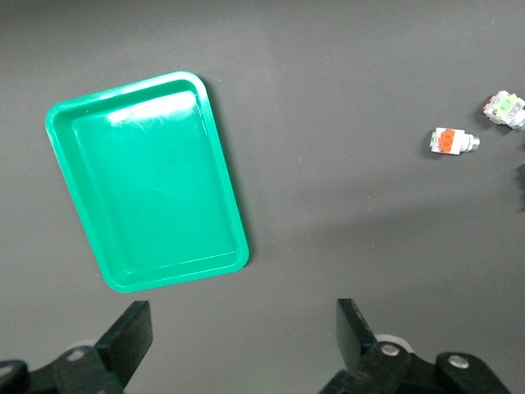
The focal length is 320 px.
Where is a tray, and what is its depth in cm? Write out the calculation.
Pixel: (137, 148)
Edge pixels: (120, 87), (172, 283)
Size in the image = √((172 - 120)² + (283 - 87)²) = 203 px
True size ≈ 33.2 cm
Distance = focal length · true size / size in the image = 320 · 33.2 / 203 = 52.3 cm
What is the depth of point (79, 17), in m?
0.484
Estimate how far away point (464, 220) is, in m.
0.533
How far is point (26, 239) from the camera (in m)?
0.578
